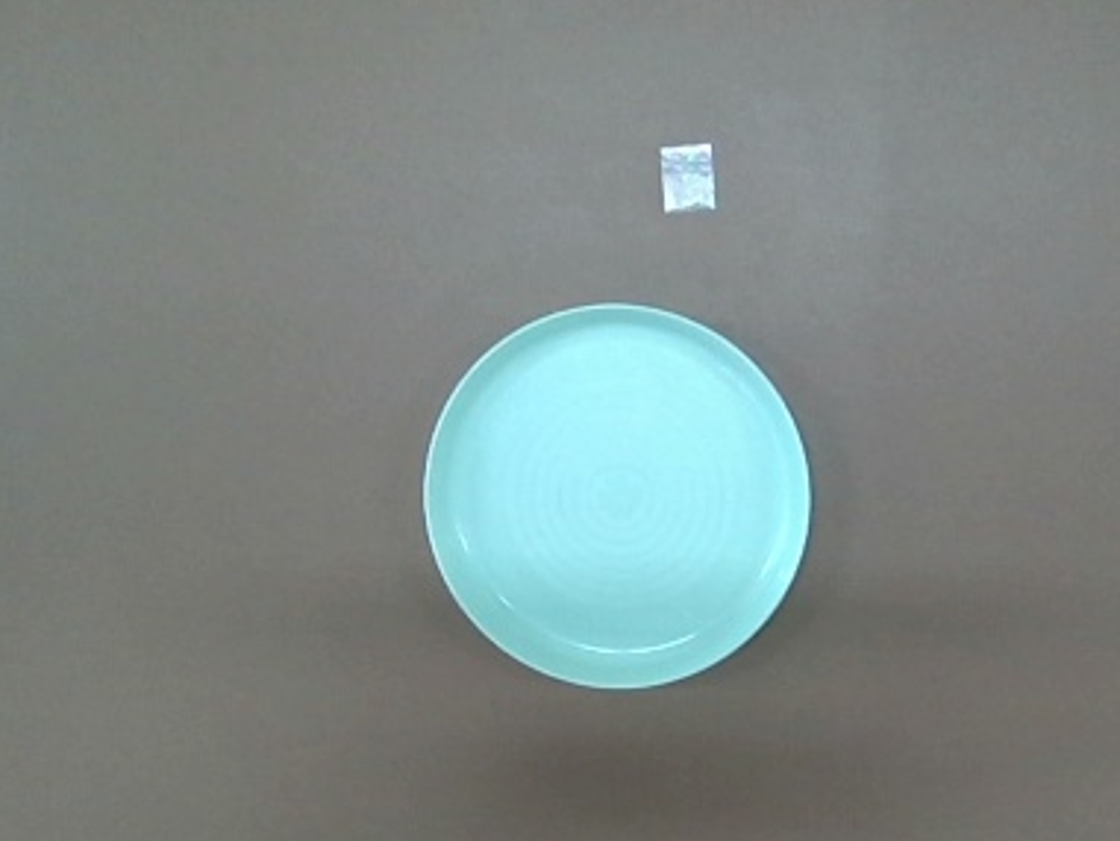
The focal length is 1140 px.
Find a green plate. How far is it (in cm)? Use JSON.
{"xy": [615, 474], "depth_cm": 55.2}
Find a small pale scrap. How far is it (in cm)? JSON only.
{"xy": [689, 180], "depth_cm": 52.7}
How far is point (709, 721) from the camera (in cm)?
57.8
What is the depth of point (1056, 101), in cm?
51.5
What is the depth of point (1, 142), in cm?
53.0
